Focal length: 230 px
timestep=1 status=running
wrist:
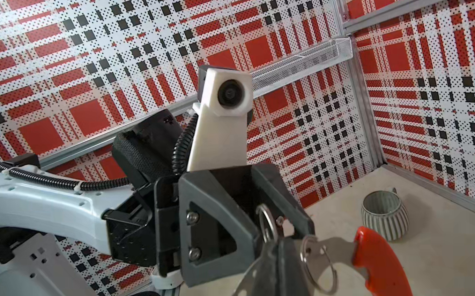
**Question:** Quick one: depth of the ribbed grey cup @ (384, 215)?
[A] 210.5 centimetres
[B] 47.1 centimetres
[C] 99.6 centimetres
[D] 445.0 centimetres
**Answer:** B

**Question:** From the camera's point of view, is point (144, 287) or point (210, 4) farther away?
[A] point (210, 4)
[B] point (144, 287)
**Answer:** B

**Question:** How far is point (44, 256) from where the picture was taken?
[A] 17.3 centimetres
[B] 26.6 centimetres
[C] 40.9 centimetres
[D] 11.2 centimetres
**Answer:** C

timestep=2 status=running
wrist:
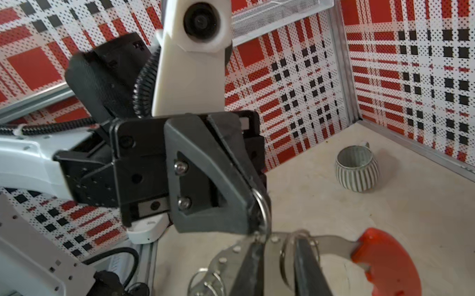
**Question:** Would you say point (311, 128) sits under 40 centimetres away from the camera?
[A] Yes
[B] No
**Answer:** B

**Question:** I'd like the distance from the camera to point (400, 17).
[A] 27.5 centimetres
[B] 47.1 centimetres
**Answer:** B

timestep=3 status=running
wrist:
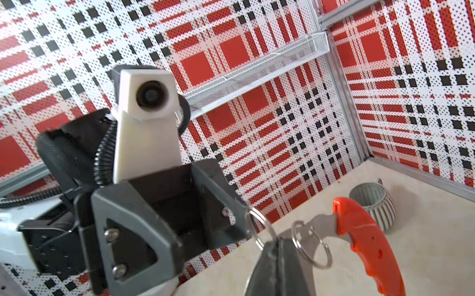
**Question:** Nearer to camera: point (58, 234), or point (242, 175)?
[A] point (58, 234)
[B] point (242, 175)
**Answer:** A

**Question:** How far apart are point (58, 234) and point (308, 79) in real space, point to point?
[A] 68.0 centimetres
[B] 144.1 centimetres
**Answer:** A

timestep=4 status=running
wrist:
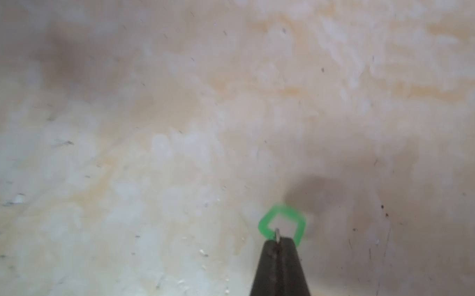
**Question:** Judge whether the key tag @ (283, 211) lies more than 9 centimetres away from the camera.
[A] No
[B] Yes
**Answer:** B

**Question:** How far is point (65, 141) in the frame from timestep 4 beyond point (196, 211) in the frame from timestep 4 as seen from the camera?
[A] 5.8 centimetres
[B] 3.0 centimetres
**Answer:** B

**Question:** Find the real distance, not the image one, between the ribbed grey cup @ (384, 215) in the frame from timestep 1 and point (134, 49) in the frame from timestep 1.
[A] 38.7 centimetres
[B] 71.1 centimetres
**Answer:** B

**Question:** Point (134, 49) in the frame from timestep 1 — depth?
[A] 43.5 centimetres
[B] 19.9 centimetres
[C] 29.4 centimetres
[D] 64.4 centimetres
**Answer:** D

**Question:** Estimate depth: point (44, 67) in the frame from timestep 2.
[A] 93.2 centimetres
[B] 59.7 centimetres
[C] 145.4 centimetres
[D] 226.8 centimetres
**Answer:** B

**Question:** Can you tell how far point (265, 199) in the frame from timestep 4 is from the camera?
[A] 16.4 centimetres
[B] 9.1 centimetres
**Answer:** A

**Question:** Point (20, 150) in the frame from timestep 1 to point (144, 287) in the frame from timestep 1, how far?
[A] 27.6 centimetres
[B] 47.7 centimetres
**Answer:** B

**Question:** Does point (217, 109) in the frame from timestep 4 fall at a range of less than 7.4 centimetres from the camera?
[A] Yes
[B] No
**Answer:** B

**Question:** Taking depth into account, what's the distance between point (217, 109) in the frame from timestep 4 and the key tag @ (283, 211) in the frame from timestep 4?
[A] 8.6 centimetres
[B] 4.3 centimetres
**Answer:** A

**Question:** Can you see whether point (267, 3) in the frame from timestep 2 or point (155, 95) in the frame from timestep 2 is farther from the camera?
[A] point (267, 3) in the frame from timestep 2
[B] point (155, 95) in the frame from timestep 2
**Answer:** A

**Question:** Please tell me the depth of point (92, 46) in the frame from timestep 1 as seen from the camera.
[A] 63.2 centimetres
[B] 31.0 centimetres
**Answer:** A

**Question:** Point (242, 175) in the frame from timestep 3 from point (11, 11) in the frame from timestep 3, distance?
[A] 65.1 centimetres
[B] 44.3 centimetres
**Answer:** A

